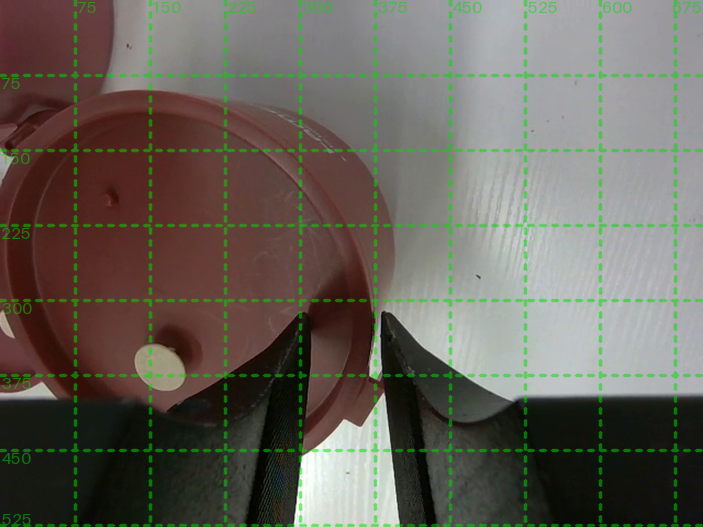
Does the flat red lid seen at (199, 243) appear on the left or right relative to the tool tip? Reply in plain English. Left, that's it.
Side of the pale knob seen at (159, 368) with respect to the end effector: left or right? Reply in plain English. Left.
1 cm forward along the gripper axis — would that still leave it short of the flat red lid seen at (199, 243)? yes
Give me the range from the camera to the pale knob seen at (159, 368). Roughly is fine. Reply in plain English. Around 16 cm.
